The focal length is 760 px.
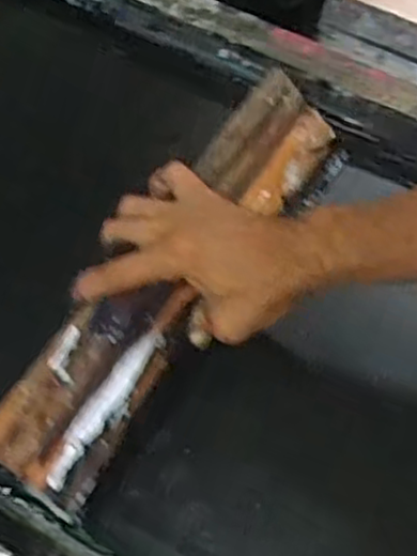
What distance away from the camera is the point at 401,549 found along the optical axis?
1.593 ft

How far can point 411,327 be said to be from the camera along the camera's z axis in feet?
1.795

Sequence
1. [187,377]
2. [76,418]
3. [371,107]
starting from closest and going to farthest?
[76,418]
[187,377]
[371,107]

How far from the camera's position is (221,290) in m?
0.465

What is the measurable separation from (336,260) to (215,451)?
15.6 cm

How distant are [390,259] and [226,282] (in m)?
0.098

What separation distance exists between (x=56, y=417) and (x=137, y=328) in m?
0.077

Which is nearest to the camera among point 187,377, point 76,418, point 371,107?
point 76,418

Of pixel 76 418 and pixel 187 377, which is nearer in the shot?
pixel 76 418

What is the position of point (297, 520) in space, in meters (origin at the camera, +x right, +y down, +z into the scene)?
(0.056, 0.151, 0.496)

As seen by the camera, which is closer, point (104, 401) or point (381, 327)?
point (104, 401)

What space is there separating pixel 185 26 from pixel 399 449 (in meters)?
0.367

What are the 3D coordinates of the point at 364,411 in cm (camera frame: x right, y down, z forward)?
(10.4, 8.8, 52.4)

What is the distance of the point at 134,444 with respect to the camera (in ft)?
1.670

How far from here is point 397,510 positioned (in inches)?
19.56

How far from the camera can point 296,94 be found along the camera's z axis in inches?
22.50

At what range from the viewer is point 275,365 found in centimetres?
53.5

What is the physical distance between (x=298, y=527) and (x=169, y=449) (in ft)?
0.309

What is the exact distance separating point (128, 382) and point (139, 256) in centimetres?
8.3

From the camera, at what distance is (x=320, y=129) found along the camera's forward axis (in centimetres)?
58.6

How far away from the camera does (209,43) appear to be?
24.32 inches

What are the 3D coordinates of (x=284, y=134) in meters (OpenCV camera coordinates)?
(0.057, -0.109, 0.564)
